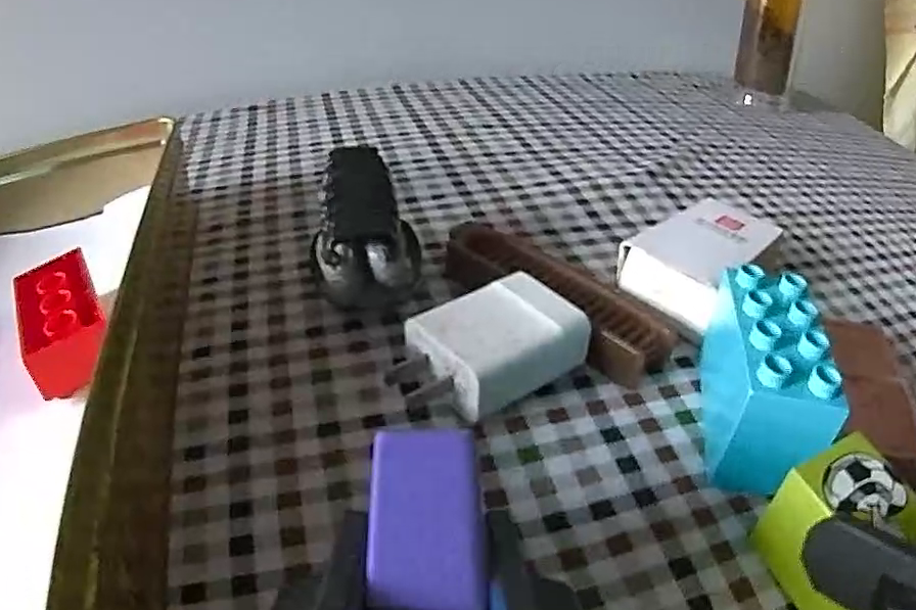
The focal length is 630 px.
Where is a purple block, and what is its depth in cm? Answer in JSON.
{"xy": [427, 538], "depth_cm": 9.8}
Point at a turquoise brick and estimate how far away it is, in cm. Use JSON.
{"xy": [774, 390], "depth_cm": 13.8}
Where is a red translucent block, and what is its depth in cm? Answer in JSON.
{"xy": [58, 308], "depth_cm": 18.4}
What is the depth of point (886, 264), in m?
0.262
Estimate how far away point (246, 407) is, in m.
0.188
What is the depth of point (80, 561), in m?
0.095
